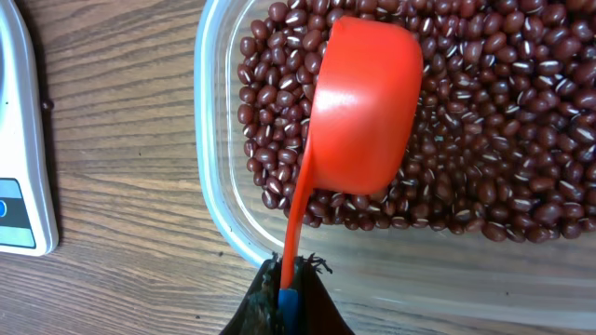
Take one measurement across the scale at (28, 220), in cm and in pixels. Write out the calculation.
Physical size: about 16.2 cm
Edge pixels: (28, 35), (28, 254)
Size in pixels = 254 - 35 = 219 px
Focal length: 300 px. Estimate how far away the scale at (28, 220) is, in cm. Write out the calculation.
Depth = focal length * physical size / size in pixels = 300 * 16.2 / 219 = 22.2 cm
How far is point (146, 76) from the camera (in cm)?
19.9
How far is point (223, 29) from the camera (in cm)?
10.1
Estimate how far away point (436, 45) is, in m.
0.118
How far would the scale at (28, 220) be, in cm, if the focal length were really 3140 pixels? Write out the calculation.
Depth = focal length * physical size / size in pixels = 3140 * 16.2 / 219 = 232.3 cm
